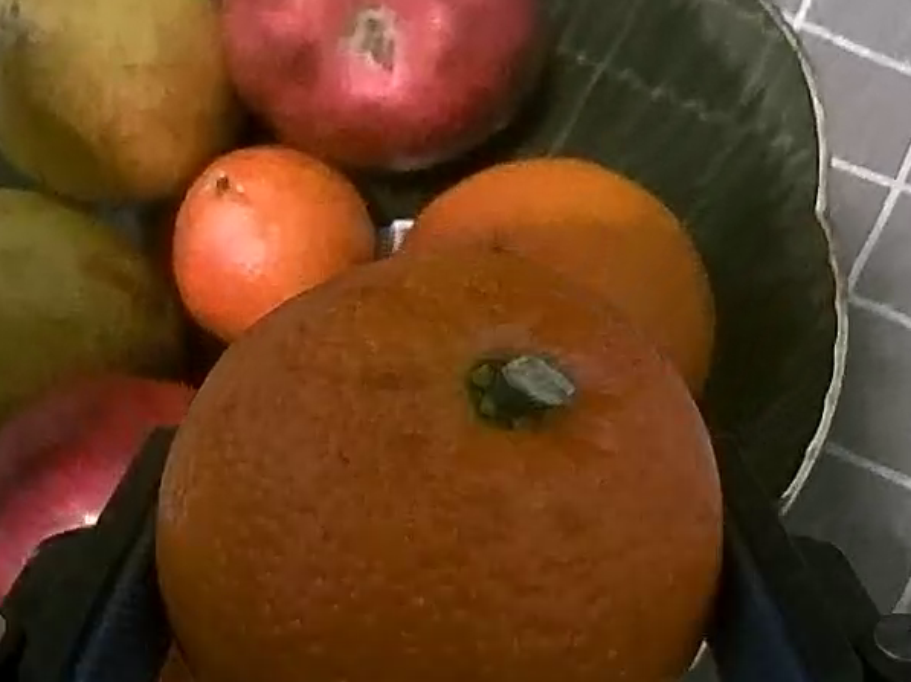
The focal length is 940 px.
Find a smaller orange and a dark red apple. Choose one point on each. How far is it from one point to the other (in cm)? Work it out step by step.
Smaller orange: at (270, 223), depth ≈ 19.4 cm
Dark red apple: at (382, 9), depth ≈ 18.4 cm
Difference across the image ≈ 4.9 cm
Depth difference = 19.4 - 18.4 = 1.0 cm
Straight-line distance = √(difference across the image² + depth difference²) = √(4.9² + 1.0²) = 5.0 cm
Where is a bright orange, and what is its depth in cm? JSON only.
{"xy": [441, 519], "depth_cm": 7.6}
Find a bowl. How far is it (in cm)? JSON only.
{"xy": [678, 78], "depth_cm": 20.0}
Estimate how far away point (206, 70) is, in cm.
20.8
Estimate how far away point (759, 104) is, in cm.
18.1
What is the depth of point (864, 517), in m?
0.165
